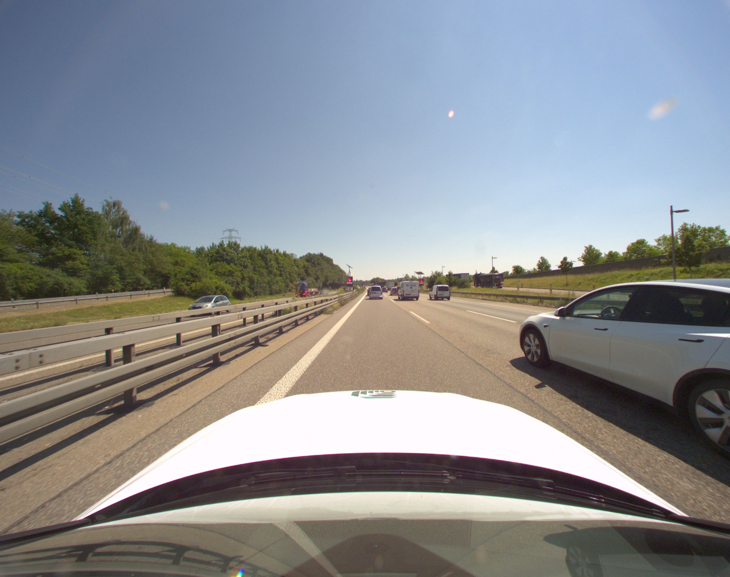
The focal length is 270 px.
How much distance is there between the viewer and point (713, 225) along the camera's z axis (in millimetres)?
54064

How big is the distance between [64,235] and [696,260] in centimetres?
8542

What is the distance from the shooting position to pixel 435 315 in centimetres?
1476

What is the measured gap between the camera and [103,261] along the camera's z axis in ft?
163

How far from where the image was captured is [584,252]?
56.7 m

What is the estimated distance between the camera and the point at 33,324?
63.3 ft

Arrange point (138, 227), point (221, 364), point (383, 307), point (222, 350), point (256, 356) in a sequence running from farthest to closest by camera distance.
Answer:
1. point (138, 227)
2. point (383, 307)
3. point (256, 356)
4. point (221, 364)
5. point (222, 350)

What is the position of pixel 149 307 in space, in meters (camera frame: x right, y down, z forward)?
(-26.83, 2.46, 33.15)

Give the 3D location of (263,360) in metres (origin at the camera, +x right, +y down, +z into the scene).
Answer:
(-2.31, 1.58, 5.91)

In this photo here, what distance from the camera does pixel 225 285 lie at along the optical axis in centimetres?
5054

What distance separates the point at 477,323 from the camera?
11370 millimetres

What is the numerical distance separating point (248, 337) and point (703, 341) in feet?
23.4

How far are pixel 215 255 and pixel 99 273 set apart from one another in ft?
59.4

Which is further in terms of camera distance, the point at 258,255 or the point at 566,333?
the point at 258,255

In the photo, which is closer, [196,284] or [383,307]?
[383,307]

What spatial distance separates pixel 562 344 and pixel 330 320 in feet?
32.8

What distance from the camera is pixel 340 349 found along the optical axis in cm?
679

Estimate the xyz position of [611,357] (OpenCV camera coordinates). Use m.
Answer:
(3.15, 0.91, 3.57)

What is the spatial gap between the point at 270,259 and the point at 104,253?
31.8 m

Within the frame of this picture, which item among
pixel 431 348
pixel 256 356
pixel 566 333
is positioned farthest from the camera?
pixel 431 348

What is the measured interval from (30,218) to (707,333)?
66455 mm

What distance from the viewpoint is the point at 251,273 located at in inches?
2507

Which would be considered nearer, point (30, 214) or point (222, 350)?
point (222, 350)
